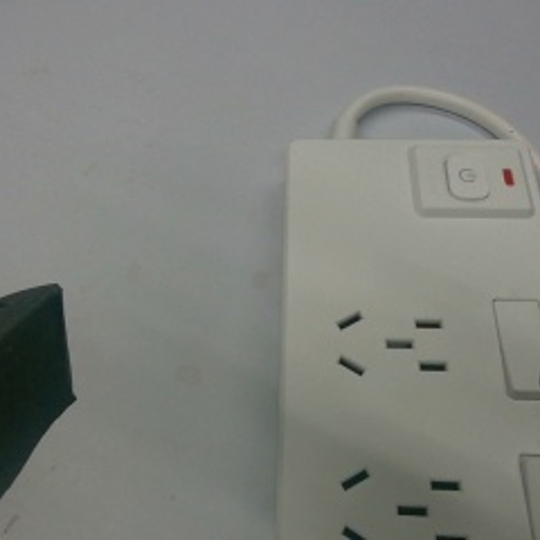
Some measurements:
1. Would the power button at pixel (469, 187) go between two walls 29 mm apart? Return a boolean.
True
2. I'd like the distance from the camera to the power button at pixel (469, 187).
Around 6.4 in.
